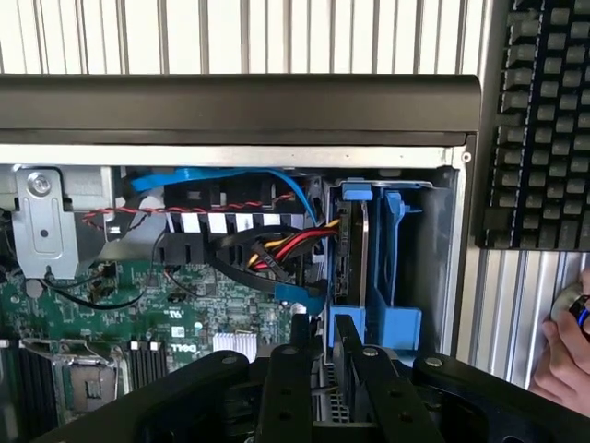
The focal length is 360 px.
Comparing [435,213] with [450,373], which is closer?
[450,373]

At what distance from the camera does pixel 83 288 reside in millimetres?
371

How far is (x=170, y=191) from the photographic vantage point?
0.27 metres

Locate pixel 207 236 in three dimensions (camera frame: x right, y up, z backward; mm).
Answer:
(-68, -9, -283)

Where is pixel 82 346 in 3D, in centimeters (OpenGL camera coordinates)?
(-22.6, -12.9, -38.2)

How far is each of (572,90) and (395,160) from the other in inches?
9.36

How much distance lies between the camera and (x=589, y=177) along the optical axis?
0.32 m

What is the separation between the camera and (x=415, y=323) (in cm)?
21.8

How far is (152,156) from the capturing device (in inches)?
7.65

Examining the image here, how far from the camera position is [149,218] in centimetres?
36.8

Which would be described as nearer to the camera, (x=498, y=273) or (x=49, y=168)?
(x=49, y=168)

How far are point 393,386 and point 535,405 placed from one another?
0.102 feet

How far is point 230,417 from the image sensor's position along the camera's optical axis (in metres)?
0.10

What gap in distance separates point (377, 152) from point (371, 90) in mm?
31

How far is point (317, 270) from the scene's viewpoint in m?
0.28

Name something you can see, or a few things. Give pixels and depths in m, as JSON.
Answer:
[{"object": "disk", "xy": [344, 254], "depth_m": 0.216}]

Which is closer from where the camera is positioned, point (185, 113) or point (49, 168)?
point (185, 113)

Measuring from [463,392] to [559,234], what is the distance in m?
0.32
